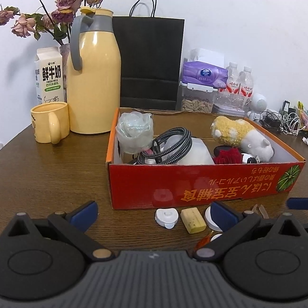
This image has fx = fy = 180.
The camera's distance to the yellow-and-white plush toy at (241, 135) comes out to 31.7cm.
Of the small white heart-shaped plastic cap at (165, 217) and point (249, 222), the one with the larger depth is the small white heart-shaped plastic cap at (165, 217).
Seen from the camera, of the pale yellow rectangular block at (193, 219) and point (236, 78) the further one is point (236, 78).
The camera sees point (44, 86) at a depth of 40.0cm.
